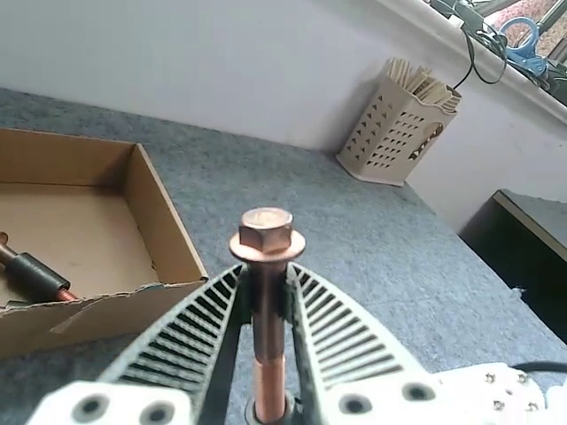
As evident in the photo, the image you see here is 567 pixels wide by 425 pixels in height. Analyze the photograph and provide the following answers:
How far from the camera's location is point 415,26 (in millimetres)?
611

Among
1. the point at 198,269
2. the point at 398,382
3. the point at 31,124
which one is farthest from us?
the point at 31,124

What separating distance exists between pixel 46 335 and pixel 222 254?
0.559ft

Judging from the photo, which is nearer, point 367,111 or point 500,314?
point 500,314

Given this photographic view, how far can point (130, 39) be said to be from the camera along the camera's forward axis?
1.427 feet

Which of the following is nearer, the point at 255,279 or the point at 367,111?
the point at 255,279

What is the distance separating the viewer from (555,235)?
1.058 metres

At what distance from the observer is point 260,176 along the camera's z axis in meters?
0.527

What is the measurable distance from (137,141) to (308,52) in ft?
0.868

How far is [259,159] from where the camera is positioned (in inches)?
22.20

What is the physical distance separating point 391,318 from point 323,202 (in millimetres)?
192

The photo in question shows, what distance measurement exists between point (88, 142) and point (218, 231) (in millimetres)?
140

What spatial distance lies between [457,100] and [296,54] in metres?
0.311

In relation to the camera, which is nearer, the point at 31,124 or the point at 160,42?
the point at 31,124

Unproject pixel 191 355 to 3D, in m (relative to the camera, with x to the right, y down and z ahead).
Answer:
(-0.021, 0.032, 0.091)

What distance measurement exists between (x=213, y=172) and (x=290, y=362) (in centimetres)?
24.7

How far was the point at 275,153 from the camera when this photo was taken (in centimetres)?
60.8

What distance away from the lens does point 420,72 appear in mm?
670

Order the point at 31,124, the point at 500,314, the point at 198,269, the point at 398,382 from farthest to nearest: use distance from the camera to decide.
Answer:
the point at 500,314
the point at 31,124
the point at 198,269
the point at 398,382

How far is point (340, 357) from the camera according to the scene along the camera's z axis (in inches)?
3.46

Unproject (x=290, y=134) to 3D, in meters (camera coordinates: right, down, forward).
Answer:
(0.012, -0.126, 0.642)

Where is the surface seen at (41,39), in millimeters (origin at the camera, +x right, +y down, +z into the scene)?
(-239, -171, 396)

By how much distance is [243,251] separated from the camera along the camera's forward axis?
4.54 inches
